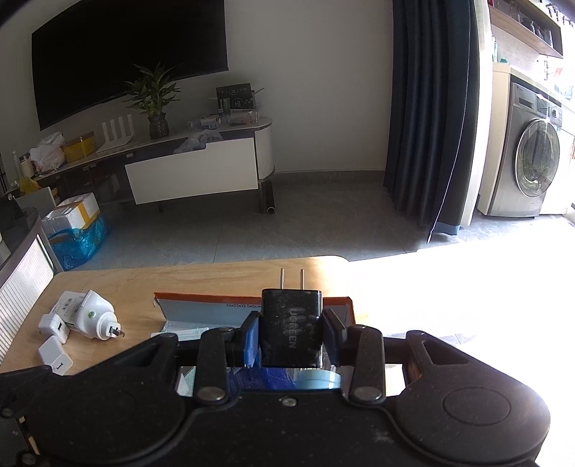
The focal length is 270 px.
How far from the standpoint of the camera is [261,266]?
0.395 metres

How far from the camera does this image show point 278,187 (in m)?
1.557

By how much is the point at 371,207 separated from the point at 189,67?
121.2cm

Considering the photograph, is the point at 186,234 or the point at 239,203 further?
the point at 239,203

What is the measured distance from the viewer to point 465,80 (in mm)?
641

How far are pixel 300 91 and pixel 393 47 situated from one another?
1.886 feet

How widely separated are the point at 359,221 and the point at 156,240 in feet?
3.213

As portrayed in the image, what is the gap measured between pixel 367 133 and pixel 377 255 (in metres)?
0.803

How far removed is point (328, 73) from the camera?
1180 millimetres

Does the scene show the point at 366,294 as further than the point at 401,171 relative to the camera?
No

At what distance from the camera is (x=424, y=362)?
0.068 meters

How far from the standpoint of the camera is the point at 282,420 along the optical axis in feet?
0.160

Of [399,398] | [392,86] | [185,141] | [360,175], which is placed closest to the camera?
[399,398]

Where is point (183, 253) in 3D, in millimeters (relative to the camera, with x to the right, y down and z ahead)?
(-457, 4, 1095)

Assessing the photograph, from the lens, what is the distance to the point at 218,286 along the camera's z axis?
0.366m

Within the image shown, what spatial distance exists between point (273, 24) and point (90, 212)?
1.350 meters

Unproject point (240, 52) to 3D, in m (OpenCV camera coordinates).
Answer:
(-0.252, -1.038, 1.090)

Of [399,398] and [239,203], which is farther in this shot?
[239,203]

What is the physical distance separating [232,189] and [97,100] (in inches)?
42.09

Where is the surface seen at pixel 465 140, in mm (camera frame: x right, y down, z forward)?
(686, -433, 811)

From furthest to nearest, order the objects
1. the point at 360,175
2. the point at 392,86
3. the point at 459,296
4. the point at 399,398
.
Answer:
1. the point at 360,175
2. the point at 392,86
3. the point at 459,296
4. the point at 399,398

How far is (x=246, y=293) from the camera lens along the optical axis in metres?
0.353

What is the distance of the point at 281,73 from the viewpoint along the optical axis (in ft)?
3.870
